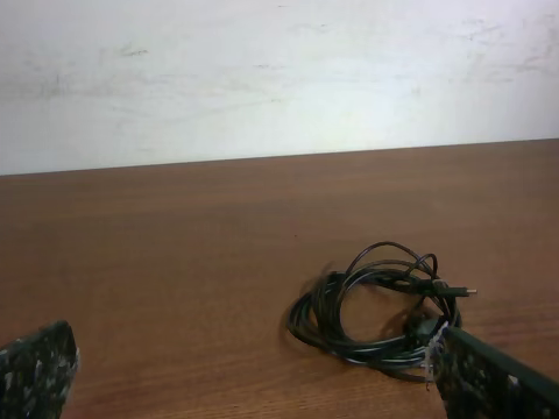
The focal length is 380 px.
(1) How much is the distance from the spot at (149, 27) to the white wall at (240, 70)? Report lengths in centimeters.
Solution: 13.9 centimeters
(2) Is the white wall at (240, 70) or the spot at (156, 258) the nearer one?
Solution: The spot at (156, 258), I think.
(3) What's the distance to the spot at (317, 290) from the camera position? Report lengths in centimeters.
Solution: Roughly 34.4 centimeters.
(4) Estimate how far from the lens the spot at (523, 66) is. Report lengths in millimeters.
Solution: Roughly 669 millimeters from the viewpoint.
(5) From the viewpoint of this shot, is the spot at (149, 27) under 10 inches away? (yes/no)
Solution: No
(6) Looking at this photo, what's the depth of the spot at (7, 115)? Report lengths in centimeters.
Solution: It's about 52.6 centimeters away.
